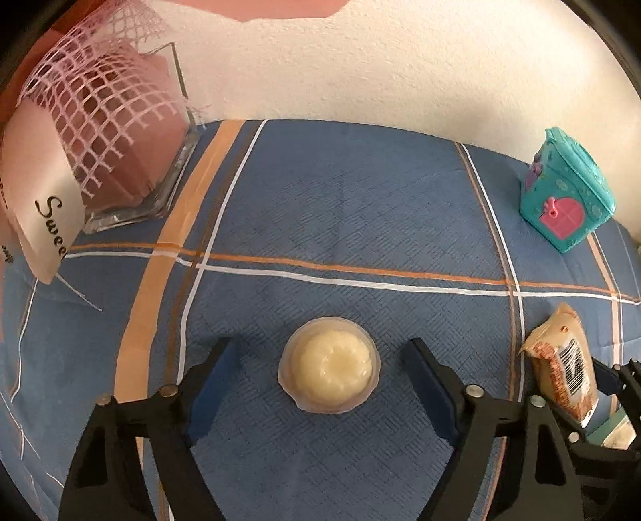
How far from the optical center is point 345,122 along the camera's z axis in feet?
0.663

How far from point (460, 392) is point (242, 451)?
0.327ft

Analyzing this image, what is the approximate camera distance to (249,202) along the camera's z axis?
15.3cm

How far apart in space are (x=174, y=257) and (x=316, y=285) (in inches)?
3.54

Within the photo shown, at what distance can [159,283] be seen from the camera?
0.415 ft

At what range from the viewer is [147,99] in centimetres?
10.3

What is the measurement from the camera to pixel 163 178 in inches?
6.07

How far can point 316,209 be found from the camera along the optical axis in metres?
0.150

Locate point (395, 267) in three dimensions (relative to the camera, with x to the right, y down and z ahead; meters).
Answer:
(0.042, -0.004, 0.133)

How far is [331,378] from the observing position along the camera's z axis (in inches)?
3.08

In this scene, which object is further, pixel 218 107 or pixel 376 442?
pixel 218 107

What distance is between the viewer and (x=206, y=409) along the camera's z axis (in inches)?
2.77

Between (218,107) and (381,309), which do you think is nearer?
(381,309)

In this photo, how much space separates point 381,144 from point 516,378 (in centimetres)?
20.2

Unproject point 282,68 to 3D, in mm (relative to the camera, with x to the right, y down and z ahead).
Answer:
(-32, -177, 155)

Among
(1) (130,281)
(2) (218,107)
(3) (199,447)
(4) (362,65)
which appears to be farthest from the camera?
(2) (218,107)

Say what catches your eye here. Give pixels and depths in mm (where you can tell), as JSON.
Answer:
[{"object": "glass vase", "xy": [136, 168]}, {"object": "textured white wall", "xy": [381, 68], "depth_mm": 149}]

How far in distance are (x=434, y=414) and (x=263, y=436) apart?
0.077 metres
